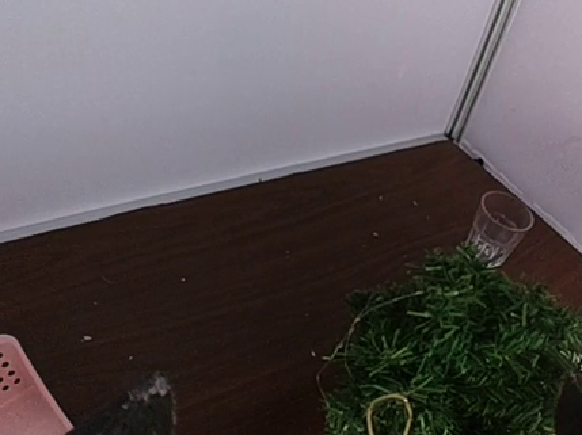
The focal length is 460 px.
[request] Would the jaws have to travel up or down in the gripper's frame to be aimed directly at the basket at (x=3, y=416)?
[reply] down
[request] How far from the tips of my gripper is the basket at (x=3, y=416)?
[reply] 444 mm
